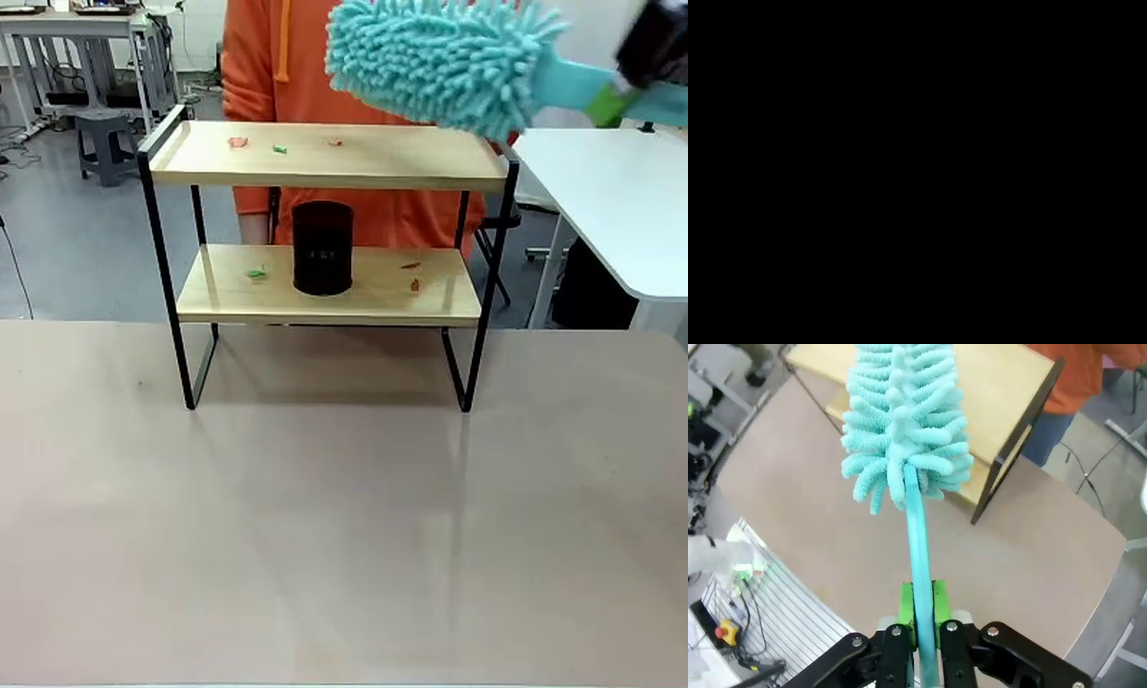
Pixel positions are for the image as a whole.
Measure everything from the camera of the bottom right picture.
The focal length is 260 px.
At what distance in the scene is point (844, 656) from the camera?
0.088 metres

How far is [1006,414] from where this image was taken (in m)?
0.270

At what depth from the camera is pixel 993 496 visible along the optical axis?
60.3 centimetres

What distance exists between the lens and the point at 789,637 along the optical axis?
74.4cm

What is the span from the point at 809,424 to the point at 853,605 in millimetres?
545

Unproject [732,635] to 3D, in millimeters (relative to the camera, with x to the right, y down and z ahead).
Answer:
(-686, 425, 713)

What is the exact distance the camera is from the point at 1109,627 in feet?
3.914

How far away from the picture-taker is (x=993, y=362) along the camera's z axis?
0.284 metres

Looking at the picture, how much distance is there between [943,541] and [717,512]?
2.100 meters

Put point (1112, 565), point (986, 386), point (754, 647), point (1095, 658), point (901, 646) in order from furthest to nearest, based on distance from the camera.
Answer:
point (1095, 658), point (754, 647), point (1112, 565), point (986, 386), point (901, 646)

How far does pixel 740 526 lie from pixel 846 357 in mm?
816

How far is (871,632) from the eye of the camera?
1.910 feet

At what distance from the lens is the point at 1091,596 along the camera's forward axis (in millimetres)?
527

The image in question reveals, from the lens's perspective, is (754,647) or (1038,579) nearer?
(1038,579)

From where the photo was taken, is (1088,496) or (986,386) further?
(1088,496)

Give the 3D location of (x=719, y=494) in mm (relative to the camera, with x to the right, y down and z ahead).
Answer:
(-1700, -224, 1759)

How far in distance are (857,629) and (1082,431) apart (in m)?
1.748
